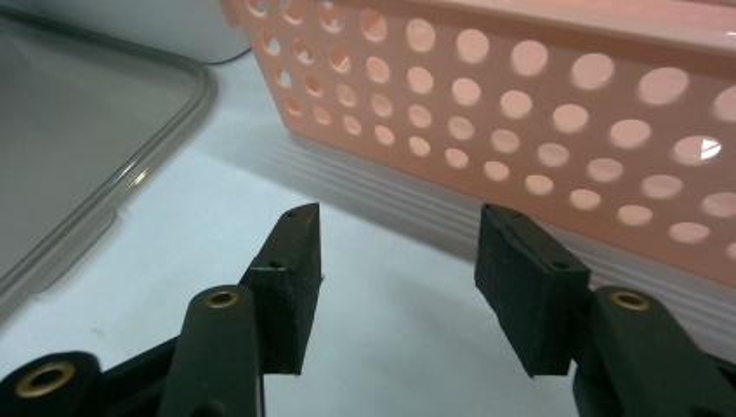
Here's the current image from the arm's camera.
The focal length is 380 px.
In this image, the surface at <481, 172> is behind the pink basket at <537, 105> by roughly 0.034m.
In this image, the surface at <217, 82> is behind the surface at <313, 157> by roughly 0.039m.
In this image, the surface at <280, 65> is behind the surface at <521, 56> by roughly 0.050m.
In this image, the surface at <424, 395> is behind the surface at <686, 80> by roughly 0.034m.
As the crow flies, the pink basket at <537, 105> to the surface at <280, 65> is 0.095m.
